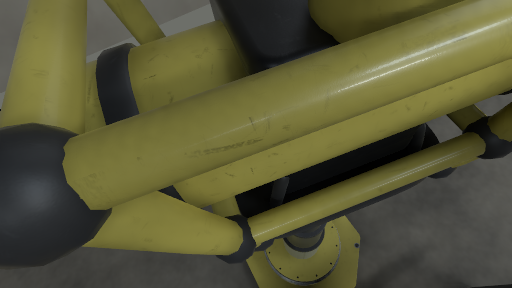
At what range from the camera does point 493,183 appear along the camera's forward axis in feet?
4.610

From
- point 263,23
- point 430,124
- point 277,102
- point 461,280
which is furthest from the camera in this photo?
point 430,124

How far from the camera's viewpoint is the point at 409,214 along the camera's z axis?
1.377 m

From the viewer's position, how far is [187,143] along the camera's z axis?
9.3cm

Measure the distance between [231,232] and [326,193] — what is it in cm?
12.2

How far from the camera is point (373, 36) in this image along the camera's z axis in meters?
0.105

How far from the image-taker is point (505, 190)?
1.379 meters

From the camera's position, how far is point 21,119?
0.105 meters

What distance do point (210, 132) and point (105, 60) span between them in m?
0.168

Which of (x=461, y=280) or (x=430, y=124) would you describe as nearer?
(x=461, y=280)

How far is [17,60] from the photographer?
127 mm

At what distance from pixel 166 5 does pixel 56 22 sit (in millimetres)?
2731

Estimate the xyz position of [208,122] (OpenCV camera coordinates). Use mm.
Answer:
(-17, -8, 94)

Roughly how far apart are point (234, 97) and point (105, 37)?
2867 mm

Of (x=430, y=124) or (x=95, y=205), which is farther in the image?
(x=430, y=124)

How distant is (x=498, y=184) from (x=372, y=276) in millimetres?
866

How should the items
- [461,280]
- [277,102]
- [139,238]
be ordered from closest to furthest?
1. [277,102]
2. [139,238]
3. [461,280]

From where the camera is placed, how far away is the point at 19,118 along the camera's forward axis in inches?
4.14

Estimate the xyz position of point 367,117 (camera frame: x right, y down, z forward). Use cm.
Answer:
(9.7, -2.3, 22.7)

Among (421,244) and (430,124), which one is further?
(430,124)

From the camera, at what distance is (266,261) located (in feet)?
4.278

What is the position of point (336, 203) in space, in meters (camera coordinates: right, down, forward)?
(0.093, 0.069, 0.300)

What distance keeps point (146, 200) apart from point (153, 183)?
50 millimetres
